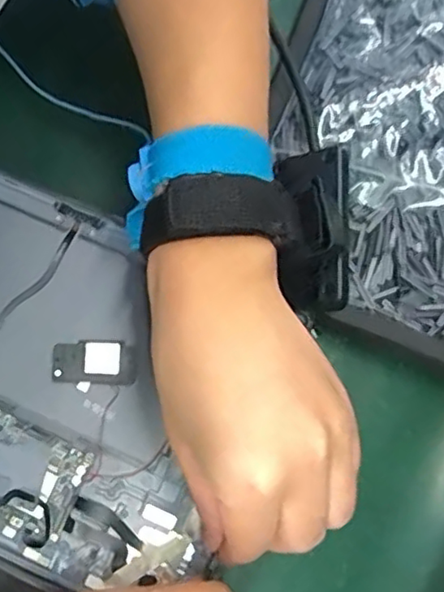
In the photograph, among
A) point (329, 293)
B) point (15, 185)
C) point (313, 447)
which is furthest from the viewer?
point (15, 185)

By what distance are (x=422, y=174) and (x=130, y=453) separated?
0.207 metres

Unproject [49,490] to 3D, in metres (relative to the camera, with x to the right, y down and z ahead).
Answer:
(-0.080, 0.090, 0.265)

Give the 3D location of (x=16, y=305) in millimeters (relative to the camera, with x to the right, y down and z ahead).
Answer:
(-101, 5, 288)

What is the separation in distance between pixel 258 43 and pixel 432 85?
0.110 m

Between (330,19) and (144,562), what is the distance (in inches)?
11.84

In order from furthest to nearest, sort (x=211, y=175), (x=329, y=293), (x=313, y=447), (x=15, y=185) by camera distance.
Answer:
(x=15, y=185) → (x=329, y=293) → (x=211, y=175) → (x=313, y=447)

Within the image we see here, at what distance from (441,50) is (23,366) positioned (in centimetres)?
26.6

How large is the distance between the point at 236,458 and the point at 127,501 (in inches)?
3.52

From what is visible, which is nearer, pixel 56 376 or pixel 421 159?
pixel 56 376

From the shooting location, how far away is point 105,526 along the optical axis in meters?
0.267

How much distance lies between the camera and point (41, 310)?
0.949ft

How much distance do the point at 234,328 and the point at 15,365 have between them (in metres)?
0.120

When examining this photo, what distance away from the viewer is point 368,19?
0.353m

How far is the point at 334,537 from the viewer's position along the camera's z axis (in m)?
0.299

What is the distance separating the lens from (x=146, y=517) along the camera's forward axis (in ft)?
0.889

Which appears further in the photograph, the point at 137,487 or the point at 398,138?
the point at 398,138

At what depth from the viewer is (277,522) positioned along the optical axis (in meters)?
0.221

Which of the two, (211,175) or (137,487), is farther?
(137,487)

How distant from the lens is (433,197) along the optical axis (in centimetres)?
33.9

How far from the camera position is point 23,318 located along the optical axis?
0.942 feet

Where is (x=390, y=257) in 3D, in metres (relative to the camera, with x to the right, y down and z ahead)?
(0.085, -0.018, 0.338)

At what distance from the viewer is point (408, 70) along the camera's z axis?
33.8 centimetres
